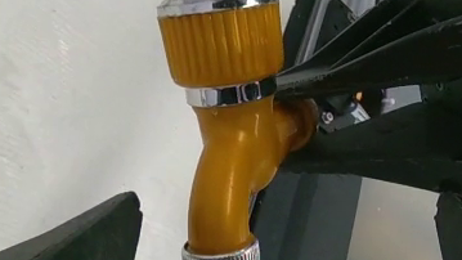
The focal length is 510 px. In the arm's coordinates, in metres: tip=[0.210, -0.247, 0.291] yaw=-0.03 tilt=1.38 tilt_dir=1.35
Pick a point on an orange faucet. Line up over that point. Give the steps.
Orange faucet: pixel (228, 152)
Spot straight below the gripper: (256, 213)
Offset right in the image: about -0.014 m
Offset up in the image: about 0.017 m
Image right, in the arm's axes = (cos(yaw), sin(yaw)) = (cos(-0.03), sin(-0.03)) = (1.000, -0.030)
Image up, in the arm's axes = (-sin(yaw), cos(yaw)) = (0.030, 1.000)
Move = offset right * image right + offset up * image up = -0.014 * (1.000, -0.030) + 0.017 * (0.030, 1.000) = (-0.013, 0.017) m
Target = tip + move = (0.210, -0.247) + (-0.013, 0.017) = (0.197, -0.230) m
Length of the move = sqrt((-0.013)^2 + 0.017^2) = 0.021 m
Lined up to begin with (within 0.02 m)? 0.021 >= 0.02, so no
